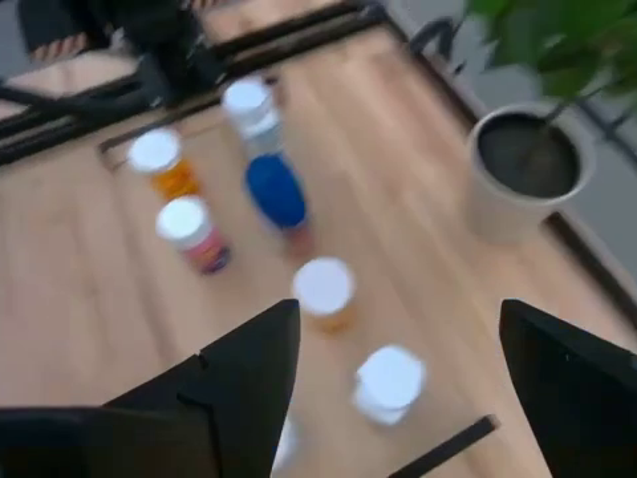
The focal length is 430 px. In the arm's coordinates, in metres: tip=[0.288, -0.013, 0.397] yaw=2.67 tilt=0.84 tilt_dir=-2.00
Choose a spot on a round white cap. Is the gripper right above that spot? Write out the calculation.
Round white cap: pixel (392, 372)
Where the gripper would land: (392, 407)
Error right in the image ≈ 0.000 m
Error up in the image ≈ 0.022 m
Image right, in the arm's axes = (cos(yaw), sin(yaw)) = (cos(2.67), sin(2.67)) = (-0.891, 0.454)
Image up, in the arm's axes = (-sin(yaw), cos(yaw)) = (-0.454, -0.891)
Move = error right × image right + error up × image up = 0.000 × (-0.891, 0.454) + 0.022 × (-0.454, -0.891) = (-0.010, -0.020) m
Target = tip + move = (0.288, -0.013) + (-0.010, -0.020) = (0.278, -0.033) m
Length of the move = √((-0.010)² + (-0.020)²) = 0.022 m
Lined up (within 0.02 m)? 0.022 ≥ 0.02, so no
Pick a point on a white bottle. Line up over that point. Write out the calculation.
White bottle: pixel (248, 104)
Where the gripper would land: (392, 407)
Error right in the image ≈ -0.123 m
Error up in the image ≈ 0.257 m
Image right, in the arm's axes = (cos(yaw), sin(yaw)) = (cos(2.67), sin(2.67)) = (-0.891, 0.454)
Image up, in the arm's axes = (-sin(yaw), cos(yaw)) = (-0.454, -0.891)
Move = error right × image right + error up × image up = -0.123 × (-0.891, 0.454) + 0.257 × (-0.454, -0.891) = (-0.007, -0.285) m
Target = tip + move = (0.288, -0.013) + (-0.007, -0.285) = (0.281, -0.298) m
Length of the move = √((-0.007)² + (-0.285)²) = 0.285 m
Lined up before moving (within 0.02 m)? 0.285 ≥ 0.02, so no
